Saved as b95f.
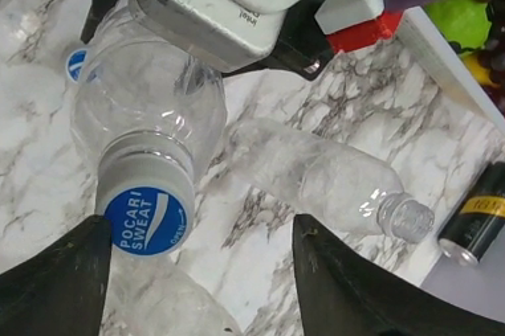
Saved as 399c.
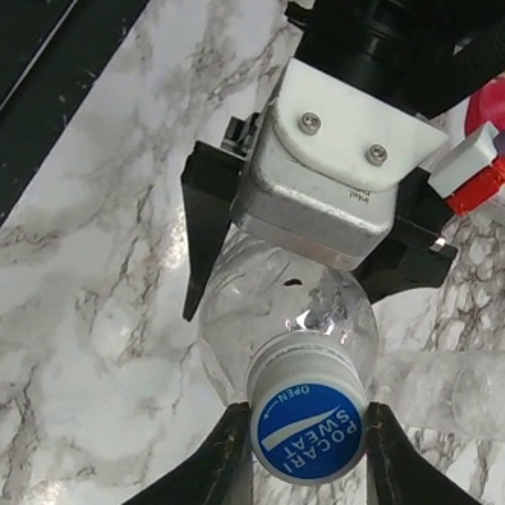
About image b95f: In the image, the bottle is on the left.
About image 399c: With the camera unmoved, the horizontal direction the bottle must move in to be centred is left.
